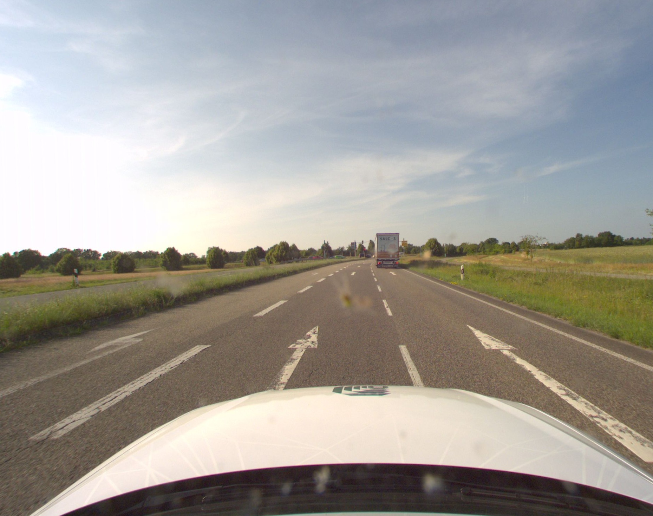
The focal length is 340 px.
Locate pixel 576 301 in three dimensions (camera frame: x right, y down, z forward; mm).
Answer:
(7865, 1356, 10051)

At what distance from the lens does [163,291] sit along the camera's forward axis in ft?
38.4

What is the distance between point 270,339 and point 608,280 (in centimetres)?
1480

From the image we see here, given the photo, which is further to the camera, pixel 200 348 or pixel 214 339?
pixel 214 339

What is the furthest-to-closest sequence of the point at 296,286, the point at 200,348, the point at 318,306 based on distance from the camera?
the point at 296,286 → the point at 318,306 → the point at 200,348

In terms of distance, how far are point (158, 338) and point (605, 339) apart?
8.21 metres

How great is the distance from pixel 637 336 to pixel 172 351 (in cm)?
773

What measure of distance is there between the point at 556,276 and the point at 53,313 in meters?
19.9

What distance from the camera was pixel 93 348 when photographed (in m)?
6.23

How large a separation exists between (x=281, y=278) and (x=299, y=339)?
1829cm

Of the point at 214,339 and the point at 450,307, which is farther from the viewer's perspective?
the point at 450,307

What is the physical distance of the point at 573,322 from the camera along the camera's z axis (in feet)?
22.6

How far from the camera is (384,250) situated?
38.0 meters

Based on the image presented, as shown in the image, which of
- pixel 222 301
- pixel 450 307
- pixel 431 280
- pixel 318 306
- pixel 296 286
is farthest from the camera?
pixel 431 280

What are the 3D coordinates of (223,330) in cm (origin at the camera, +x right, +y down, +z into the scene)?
(-213, 150, 739)

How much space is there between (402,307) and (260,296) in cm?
603

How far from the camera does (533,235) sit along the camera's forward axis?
131 feet

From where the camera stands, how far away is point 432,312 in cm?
868

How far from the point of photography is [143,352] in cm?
577

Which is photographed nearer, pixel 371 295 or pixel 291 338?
pixel 291 338

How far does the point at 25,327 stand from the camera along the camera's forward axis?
707cm

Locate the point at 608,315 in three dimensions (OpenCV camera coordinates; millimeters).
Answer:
(6089, 1221, 6845)

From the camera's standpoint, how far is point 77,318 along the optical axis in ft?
26.9
